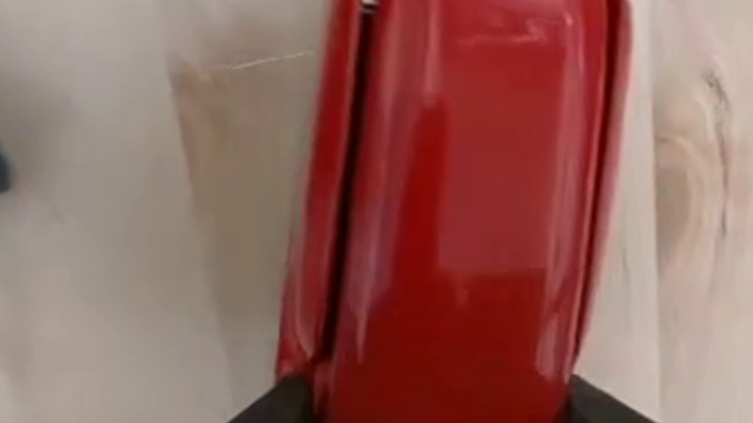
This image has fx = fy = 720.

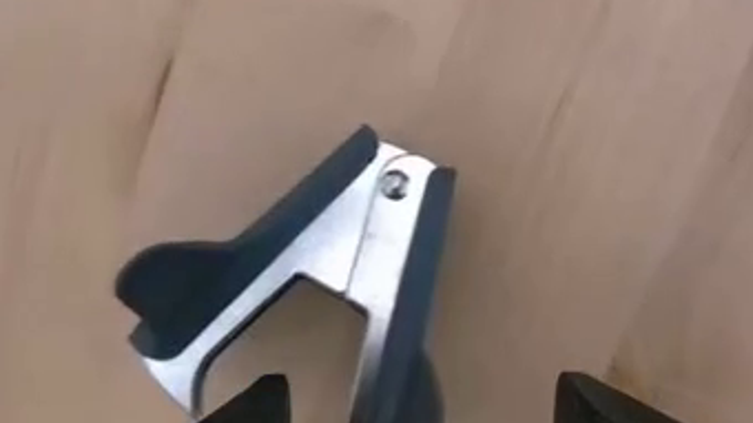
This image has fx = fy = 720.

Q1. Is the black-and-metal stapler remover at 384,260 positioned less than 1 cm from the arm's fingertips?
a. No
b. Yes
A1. a

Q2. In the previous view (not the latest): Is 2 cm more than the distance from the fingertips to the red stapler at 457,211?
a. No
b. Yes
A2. a

